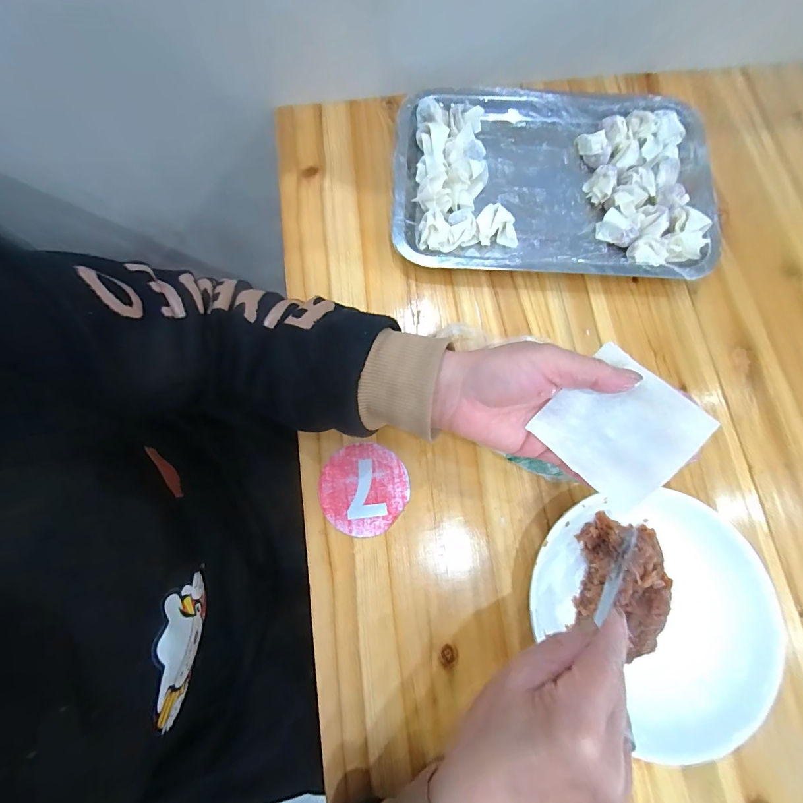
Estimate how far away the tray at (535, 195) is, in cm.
36.7
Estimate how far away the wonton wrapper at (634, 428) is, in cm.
23.3
